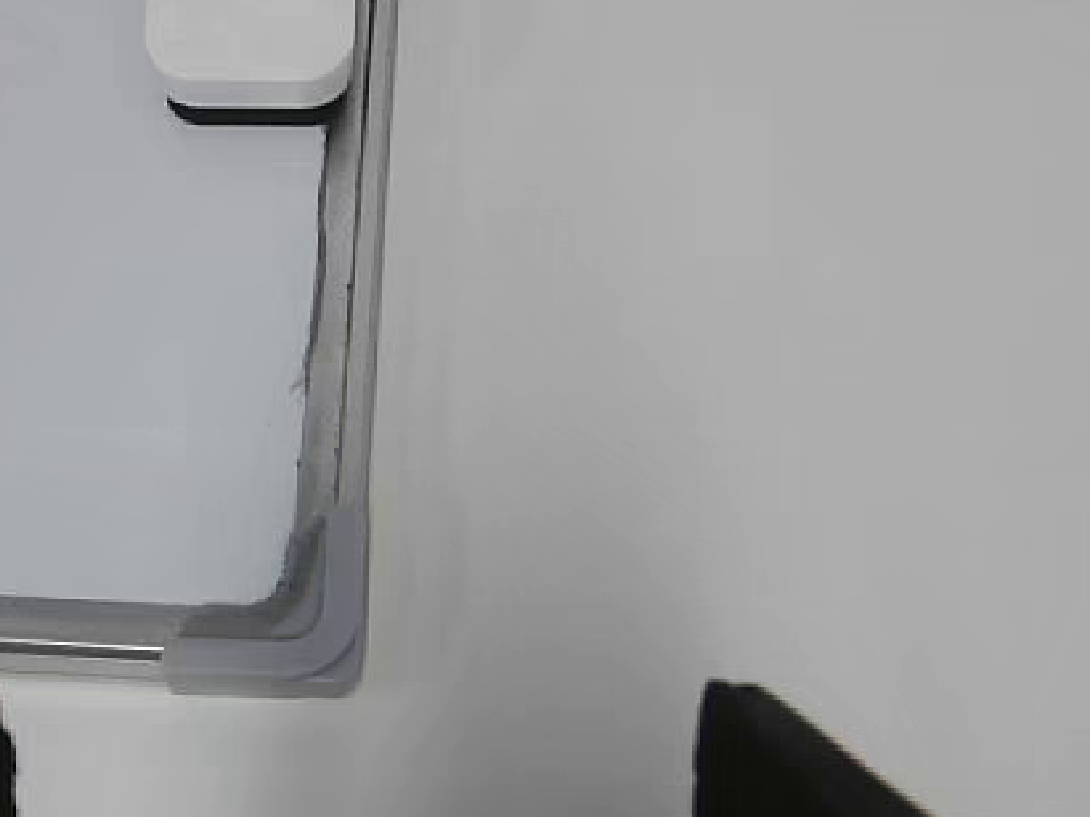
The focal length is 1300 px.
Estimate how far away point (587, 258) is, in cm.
37.5
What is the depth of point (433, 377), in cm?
35.8
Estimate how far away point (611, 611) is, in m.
0.33
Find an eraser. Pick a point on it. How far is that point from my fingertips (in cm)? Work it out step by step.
Where the fingertips would meet: pixel (348, 779), depth ≈ 12.1 cm
Eraser: pixel (258, 11), depth ≈ 37.8 cm
Forward = object depth − fingertip depth = 37.8 − 12.1 = 25.7 cm
Right of the fingertips ≈ -2.9 cm
Down from the fingertips ≈ -16.8 cm
Total distance = √(forward² + right² + down²) = √(25.7² + (-2.9)² + (-16.8)²) = 30.8 cm
